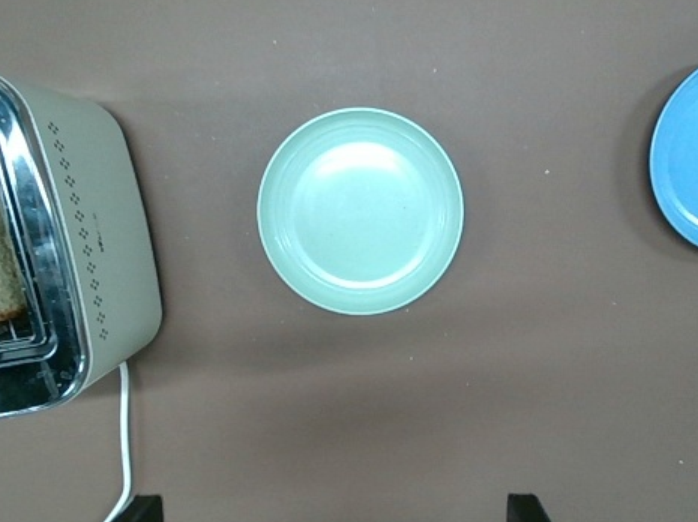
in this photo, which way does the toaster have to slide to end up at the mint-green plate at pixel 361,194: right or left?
right

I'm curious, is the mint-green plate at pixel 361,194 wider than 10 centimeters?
Yes.

